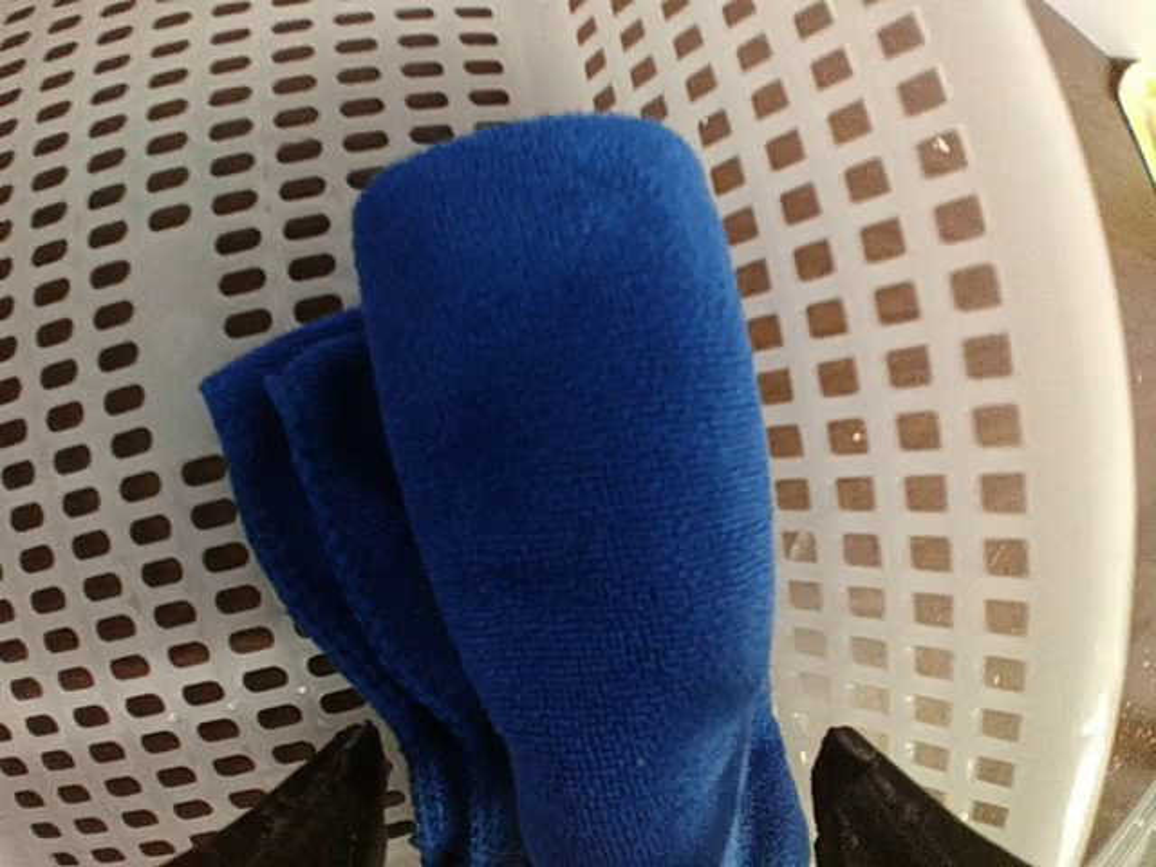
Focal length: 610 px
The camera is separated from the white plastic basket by 8 centimetres.
